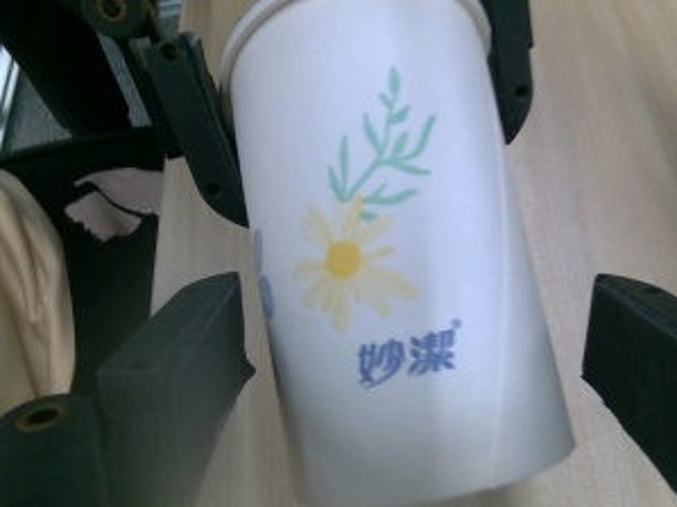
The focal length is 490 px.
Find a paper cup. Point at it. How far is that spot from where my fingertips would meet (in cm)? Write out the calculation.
Where the fingertips would meet: pixel (409, 308), depth ≈ 11.2 cm
Paper cup: pixel (422, 401), depth ≈ 7.0 cm
Forward = object depth - fingertip depth = 7.0 - 11.2 = -4.2 cm
Right of the fingertips ≈ -0.1 cm
Down from the fingertips ≈ 1.0 cm
Total distance = √(forward² + right² + down²) = √((-4.2)² + (-0.1)² + 1.0²) = 4.3 cm
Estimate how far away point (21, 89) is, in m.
1.191
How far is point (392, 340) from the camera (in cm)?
7.1
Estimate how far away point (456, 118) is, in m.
0.080
